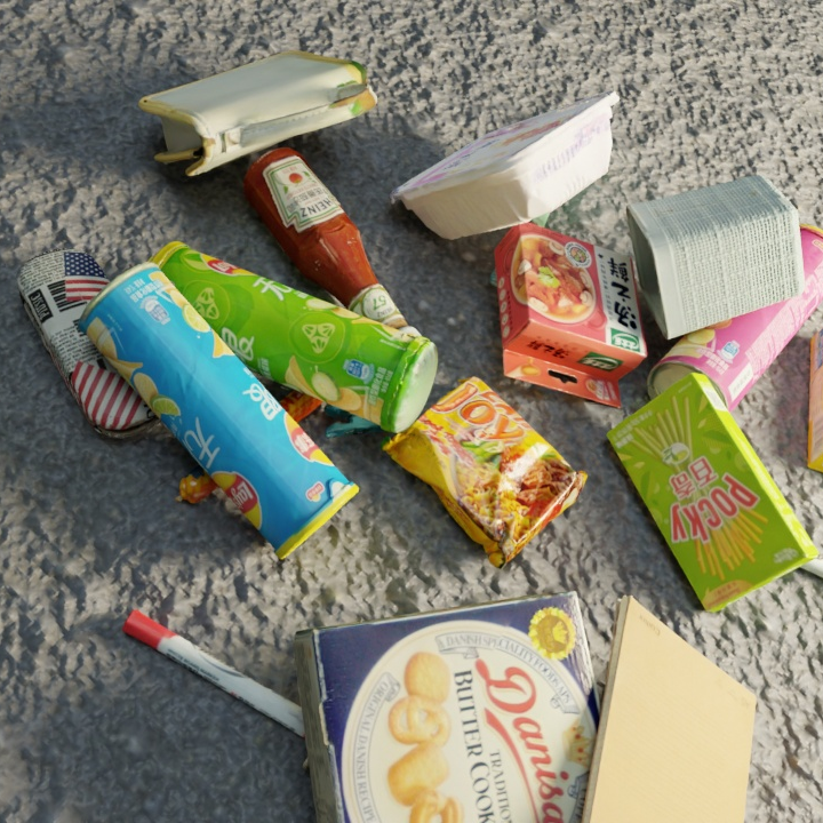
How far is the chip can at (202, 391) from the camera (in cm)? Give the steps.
Edge pixels: (104, 288), (321, 526)
Real size across the line of sight ≈ 21.8 cm
Size in the image = sqrt((321 - 104)^2 + (526 - 288)^2) = 322 px
Focal length ≈ 1050 px
Depth = focal length * real size / size in the image = 1050 * 21.8 / 322 = 71.1 cm
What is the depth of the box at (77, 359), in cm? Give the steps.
Edge pixels: (52, 251), (116, 438)
Real size across the line of sight ≈ 14.5 cm
Size in the image = sqrt((116 - 52)^2 + (438 - 251)^2) = 198 px
Depth = focal length * real size / size in the image = 1050 * 14.5 / 198 = 76.9 cm
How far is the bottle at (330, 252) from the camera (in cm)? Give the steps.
Edge pixels: (275, 148), (412, 334)
Real size across the line of sight ≈ 18.4 cm
Size in the image = sqrt((412 - 275)^2 + (334 - 148)^2) = 231 px
Depth = focal length * real size / size in the image = 1050 * 18.4 / 231 = 83.6 cm
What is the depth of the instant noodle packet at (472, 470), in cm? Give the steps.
Edge pixels: (431, 405), (547, 525)
Real size across the line of sight ≈ 12.3 cm
Size in the image = sqrt((547 - 431)^2 + (525 - 405)^2) = 167 px
Depth = focal length * real size / size in the image = 1050 * 12.3 / 167 = 77.3 cm
